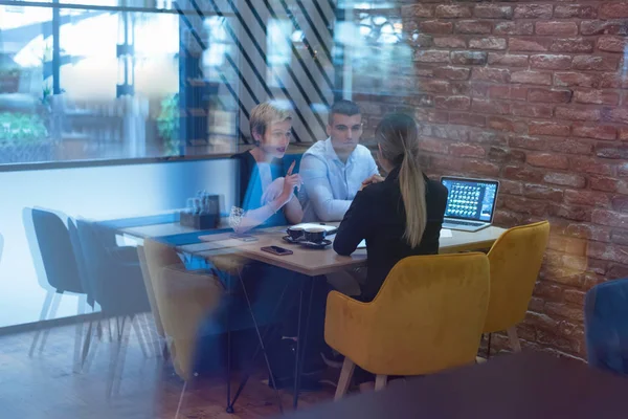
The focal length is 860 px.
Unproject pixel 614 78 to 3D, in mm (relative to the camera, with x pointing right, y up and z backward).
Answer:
(1320, 576, -3773)

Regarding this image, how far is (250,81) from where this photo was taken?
3.04 m

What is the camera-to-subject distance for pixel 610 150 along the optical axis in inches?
150

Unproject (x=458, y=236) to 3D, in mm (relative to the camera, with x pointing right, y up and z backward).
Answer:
(629, -116, -3734)

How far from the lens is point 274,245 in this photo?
3332 millimetres

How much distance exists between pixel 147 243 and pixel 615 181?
212cm

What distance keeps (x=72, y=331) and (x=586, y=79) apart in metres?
2.49

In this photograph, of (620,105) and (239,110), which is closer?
(239,110)

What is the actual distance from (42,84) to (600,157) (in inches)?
98.0

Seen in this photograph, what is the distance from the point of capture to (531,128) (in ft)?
13.4

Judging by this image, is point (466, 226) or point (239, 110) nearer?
point (239, 110)

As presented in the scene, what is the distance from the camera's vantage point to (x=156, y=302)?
122 inches

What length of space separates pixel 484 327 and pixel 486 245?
16.8 inches

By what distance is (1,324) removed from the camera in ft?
8.34

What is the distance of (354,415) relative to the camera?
1.19 metres

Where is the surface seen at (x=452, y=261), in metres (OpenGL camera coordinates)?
(0.47, -0.17, -2.90)

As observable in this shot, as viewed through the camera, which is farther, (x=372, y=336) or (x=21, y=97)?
(x=372, y=336)

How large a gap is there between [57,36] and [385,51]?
6.79 feet

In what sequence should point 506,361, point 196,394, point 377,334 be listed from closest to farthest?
point 506,361
point 377,334
point 196,394

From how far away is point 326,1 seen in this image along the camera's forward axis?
3.48 metres

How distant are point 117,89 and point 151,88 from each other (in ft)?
0.40

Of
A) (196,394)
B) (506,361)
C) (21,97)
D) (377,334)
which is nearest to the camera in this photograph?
(506,361)

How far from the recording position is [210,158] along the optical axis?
2939 mm
